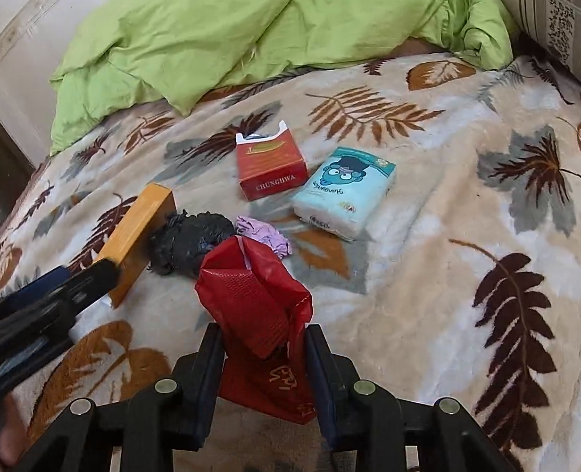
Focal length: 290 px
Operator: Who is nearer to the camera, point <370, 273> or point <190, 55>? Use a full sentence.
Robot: Of point <370, 273> and point <190, 55>, the camera is closer to point <370, 273>.
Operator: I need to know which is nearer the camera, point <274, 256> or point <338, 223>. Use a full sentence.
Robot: Of point <274, 256> and point <338, 223>, the lower depth value goes to point <274, 256>.
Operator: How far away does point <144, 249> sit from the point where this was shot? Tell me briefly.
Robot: The scene depth at point <144, 249> is 20.5 centimetres.
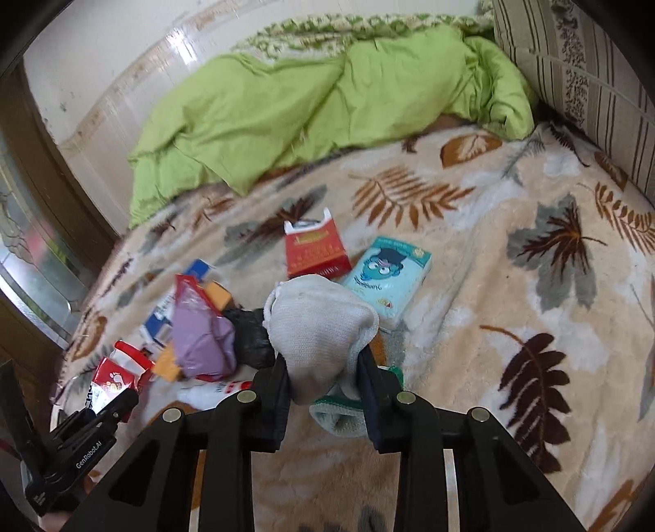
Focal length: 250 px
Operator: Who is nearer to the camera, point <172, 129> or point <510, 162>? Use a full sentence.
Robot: Of point <172, 129> and point <510, 162>, the camera is closer to point <510, 162>.
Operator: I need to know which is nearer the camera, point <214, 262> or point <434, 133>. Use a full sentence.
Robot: Of point <214, 262> and point <434, 133>, the lower depth value goes to point <214, 262>.
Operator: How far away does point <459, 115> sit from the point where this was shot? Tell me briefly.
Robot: The scene depth at point <459, 115> is 39.9 centimetres.
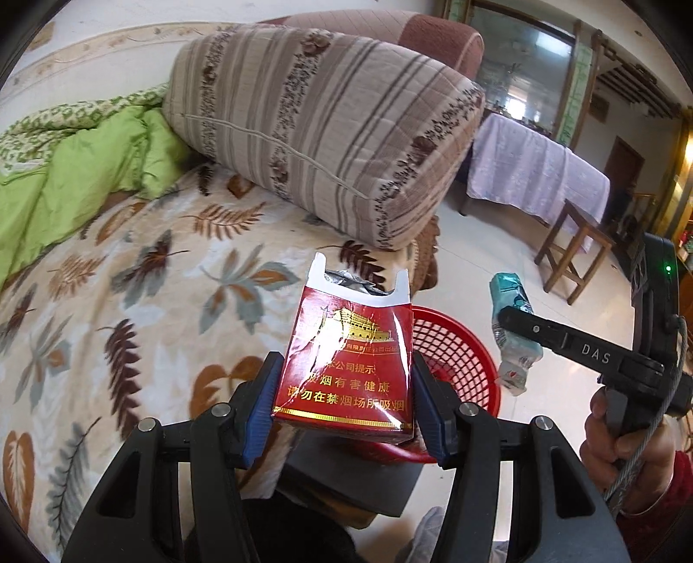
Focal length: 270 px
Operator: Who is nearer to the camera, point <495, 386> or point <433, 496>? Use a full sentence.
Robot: Of point <495, 386> and point <433, 496>, the camera is closer to point <495, 386>.
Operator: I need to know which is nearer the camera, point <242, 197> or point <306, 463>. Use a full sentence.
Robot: Of point <242, 197> and point <306, 463>, the lower depth value goes to point <306, 463>.
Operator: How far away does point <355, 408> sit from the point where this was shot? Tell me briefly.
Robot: The scene depth at point <355, 408> is 9.5 centimetres.
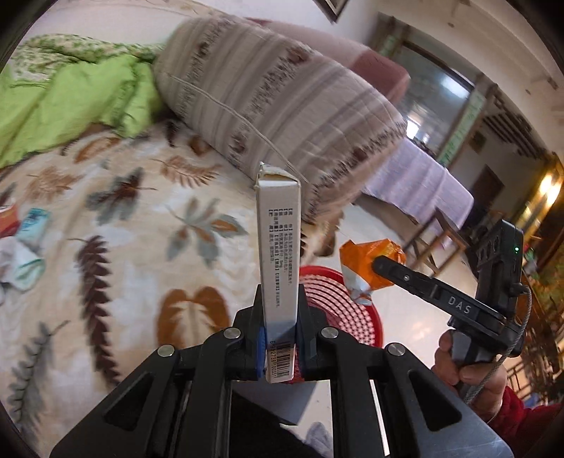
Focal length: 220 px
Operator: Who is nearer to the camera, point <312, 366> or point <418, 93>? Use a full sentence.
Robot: Of point <312, 366> and point <418, 93>, the camera is closer to point <312, 366>.
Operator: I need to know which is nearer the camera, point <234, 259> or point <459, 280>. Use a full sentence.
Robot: Of point <234, 259> and point <459, 280>, the lower depth value goes to point <234, 259>.
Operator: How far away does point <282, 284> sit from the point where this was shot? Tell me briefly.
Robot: The scene depth at point <282, 284> is 7.9 centimetres.
